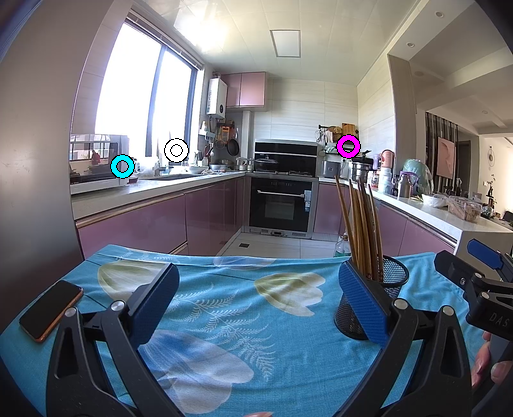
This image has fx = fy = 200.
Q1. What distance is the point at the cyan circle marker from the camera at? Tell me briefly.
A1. 0.73 metres from the camera.

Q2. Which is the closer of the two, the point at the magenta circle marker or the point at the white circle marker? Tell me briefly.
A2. The point at the white circle marker.

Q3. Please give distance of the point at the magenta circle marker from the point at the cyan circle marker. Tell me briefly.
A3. Close to 2.78 metres.

